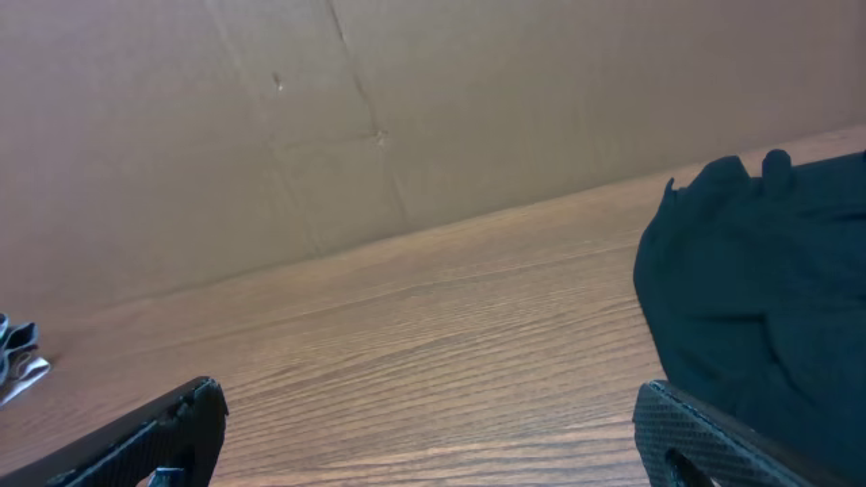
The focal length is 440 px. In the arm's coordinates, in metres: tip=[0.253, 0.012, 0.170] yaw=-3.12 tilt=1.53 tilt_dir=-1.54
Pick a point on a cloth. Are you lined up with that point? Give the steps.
Cloth: pixel (750, 268)
Where the gripper would land if it went straight down: below the image
Error right in the image ≈ 0.225 m
Error up in the image ≈ 0.244 m
Image right, in the arm's axes = (cos(yaw), sin(yaw)) = (cos(-3.12), sin(-3.12)) = (-1.000, -0.022)
Image up, in the arm's axes = (-sin(yaw), cos(yaw)) = (0.022, -1.000)
Move = error right · image right + error up · image up = 0.225 · (-1.000, -0.022) + 0.244 · (0.022, -1.000) = (-0.220, -0.249) m
New position = tip + move = (0.253, 0.012) + (-0.220, -0.249) = (0.033, -0.237) m
Distance to move = √((-0.220)² + (-0.249)²) = 0.332 m
Lined up (within 0.02 m)? 0.332 ≥ 0.02, so no
